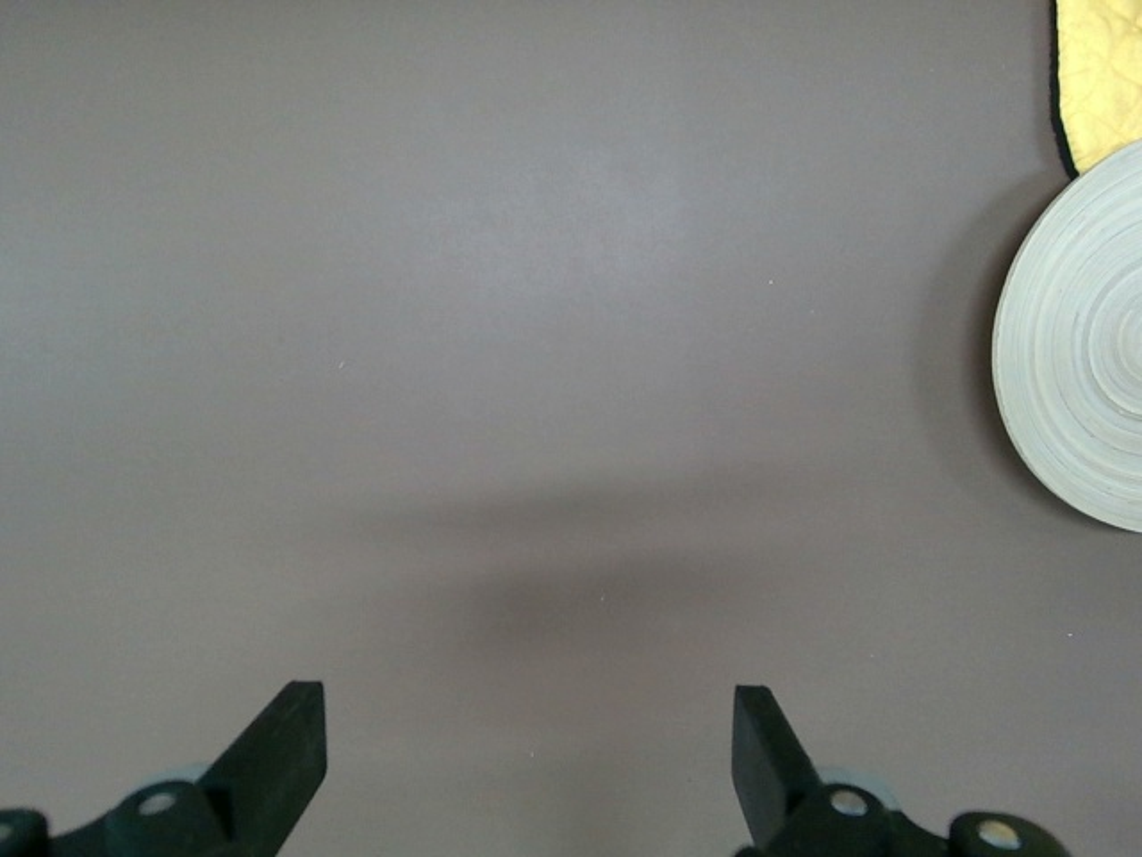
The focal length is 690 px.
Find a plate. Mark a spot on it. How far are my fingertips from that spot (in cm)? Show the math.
Where the fingertips would meet: at (533, 697), depth ≈ 16.4 cm
Plate: at (1067, 320), depth ≈ 50.4 cm
Forward = object depth - fingertip depth = 50.4 - 16.4 = 34.0 cm
Right of the fingertips ≈ 37.2 cm
Down from the fingertips ≈ -14.7 cm
Straight-line distance = sqrt(forward^2 + right^2 + down^2) = sqrt(34.0^2 + 37.2^2 + (-14.7)^2) = 52.5 cm
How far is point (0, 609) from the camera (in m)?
0.57
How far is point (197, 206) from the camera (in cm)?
52.7
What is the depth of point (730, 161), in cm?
52.0
